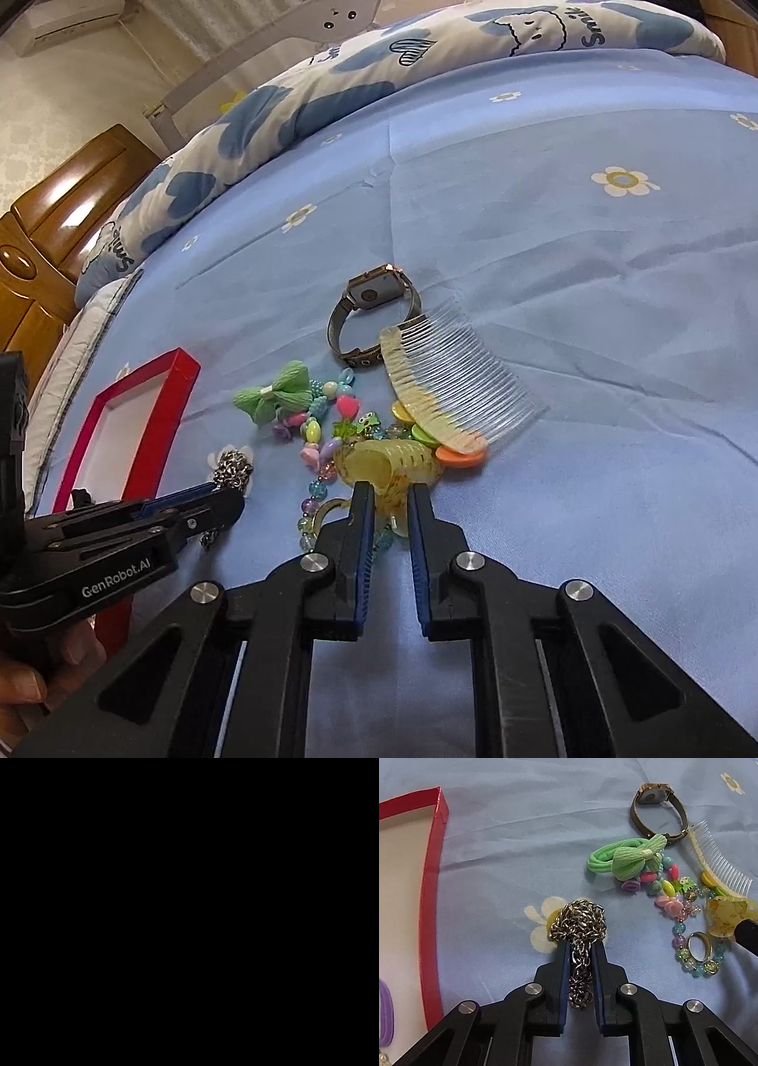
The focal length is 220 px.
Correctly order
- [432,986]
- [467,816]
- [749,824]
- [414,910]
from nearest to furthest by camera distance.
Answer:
[432,986] < [414,910] < [467,816] < [749,824]

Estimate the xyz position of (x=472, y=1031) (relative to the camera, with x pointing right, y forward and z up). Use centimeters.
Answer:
(-3.3, 6.1, -4.1)

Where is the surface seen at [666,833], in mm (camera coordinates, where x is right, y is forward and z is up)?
(79, 155, 62)

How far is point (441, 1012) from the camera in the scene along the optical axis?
0.099 meters

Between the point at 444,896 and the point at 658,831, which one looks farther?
the point at 658,831

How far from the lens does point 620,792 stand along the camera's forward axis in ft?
0.563

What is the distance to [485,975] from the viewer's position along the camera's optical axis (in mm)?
115

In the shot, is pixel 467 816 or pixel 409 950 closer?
pixel 409 950

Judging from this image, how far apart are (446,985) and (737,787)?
42.2 centimetres

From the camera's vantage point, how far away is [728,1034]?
0.160 ft

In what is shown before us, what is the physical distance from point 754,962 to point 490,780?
28.4 centimetres

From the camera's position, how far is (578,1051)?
105 mm

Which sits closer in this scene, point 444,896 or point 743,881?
point 444,896

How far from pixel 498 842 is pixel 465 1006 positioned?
4.43 inches

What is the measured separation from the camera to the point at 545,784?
0.539ft

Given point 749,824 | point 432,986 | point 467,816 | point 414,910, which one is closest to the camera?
point 432,986

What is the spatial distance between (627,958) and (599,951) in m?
0.027

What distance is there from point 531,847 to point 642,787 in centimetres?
10.9

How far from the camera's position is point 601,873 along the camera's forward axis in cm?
14.4

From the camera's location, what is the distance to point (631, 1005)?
7.3cm

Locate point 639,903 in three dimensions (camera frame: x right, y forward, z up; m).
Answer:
(0.047, 0.140, 0.005)

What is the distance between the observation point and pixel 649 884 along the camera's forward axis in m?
0.144

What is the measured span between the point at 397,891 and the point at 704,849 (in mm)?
256
